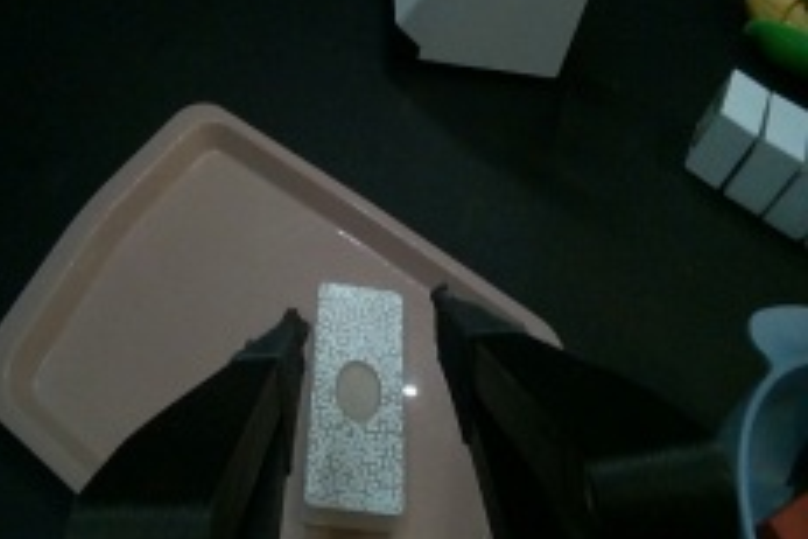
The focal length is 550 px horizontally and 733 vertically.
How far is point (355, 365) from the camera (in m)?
0.217
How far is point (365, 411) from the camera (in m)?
0.209
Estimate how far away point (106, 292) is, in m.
0.244
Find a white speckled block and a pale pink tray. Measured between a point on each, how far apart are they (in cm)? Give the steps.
White speckled block: pixel (362, 432), depth ≈ 20.5 cm
Pale pink tray: pixel (162, 285), depth ≈ 24.8 cm
Offset across the image ≈ 9.8 cm
Depth offset = 24.8 − 20.5 = 4.3 cm
Total distance = √(offset across the image² + depth offset²) = √(9.8² + 4.3²) = 10.7 cm
